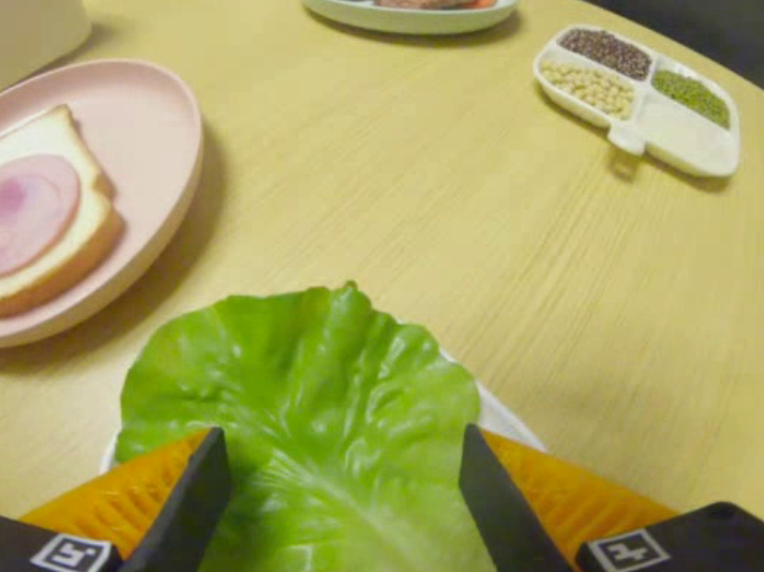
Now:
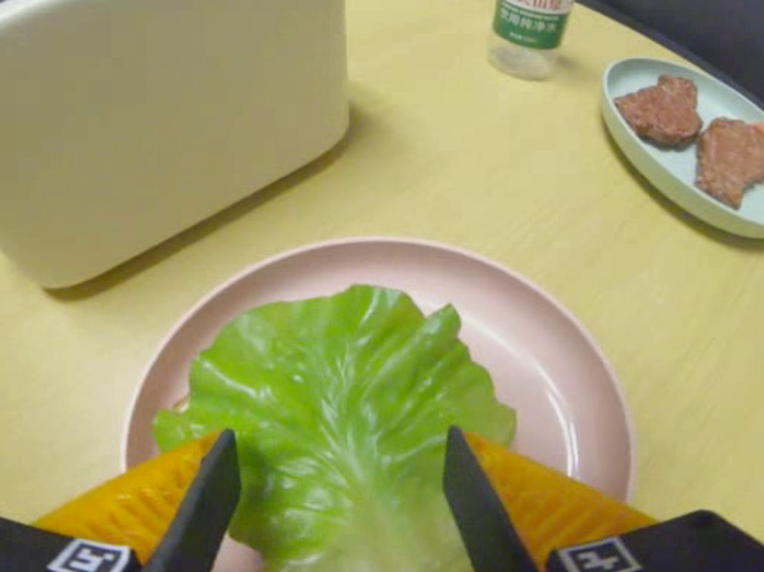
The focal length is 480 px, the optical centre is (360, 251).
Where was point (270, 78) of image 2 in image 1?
[24, 6]
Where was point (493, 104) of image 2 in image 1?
[216, 6]
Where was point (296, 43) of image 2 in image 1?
out of view
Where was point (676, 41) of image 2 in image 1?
out of view
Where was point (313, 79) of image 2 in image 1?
[55, 4]
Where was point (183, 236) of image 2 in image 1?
out of view
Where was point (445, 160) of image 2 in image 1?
[163, 42]
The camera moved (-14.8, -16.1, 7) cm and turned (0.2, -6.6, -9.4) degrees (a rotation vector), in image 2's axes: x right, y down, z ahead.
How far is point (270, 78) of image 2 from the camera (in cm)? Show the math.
In image 1: (24, 6)
Lens distortion: too large to triangulate
Depth ≈ 21.2 cm
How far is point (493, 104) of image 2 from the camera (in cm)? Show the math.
In image 1: (216, 6)
Lens distortion: too large to triangulate
Depth ≈ 33.8 cm
